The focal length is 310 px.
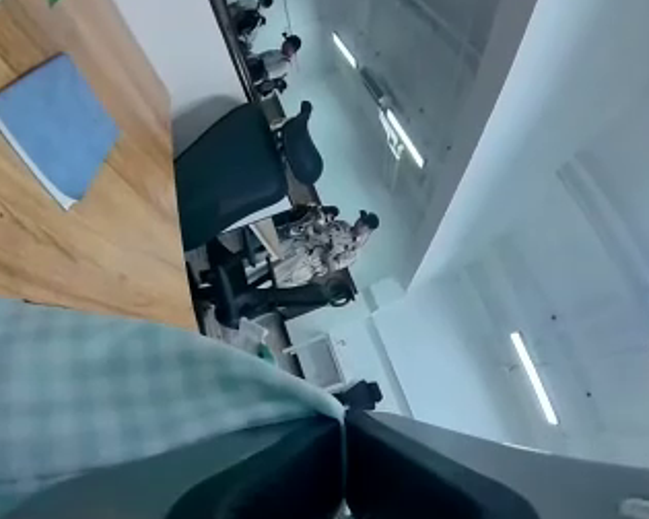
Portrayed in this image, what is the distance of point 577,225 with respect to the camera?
8.242ft

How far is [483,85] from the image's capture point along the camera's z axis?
1.453m

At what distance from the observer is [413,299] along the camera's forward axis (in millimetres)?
4580

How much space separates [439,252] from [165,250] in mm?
3394

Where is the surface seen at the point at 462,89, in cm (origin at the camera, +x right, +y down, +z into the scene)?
(157.0, -197.3, 310.6)

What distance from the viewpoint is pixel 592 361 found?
8.954 feet

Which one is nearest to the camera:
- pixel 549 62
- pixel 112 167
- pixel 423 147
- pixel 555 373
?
pixel 112 167

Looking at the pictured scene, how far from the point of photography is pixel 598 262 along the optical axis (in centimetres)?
238.6

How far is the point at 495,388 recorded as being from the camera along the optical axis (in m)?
4.031

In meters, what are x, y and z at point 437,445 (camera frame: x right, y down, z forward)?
(0.030, 0.050, 0.073)

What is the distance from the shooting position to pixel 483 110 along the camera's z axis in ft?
5.108

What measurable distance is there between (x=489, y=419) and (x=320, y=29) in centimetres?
716.1

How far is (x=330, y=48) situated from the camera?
5138mm

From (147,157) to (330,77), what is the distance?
568.5 cm

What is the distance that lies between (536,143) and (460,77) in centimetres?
167.4

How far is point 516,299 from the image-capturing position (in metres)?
3.800

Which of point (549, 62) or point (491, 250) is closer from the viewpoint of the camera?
point (549, 62)

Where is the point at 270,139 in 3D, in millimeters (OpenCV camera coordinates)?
(-187, -414, 1023)

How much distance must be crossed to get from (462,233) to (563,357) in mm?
2108

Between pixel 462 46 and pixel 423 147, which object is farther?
pixel 423 147

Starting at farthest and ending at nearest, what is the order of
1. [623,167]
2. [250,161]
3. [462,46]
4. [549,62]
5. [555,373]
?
[555,373] > [462,46] > [623,167] > [549,62] > [250,161]

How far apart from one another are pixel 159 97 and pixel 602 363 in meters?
4.254

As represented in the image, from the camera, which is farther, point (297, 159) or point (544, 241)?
point (544, 241)
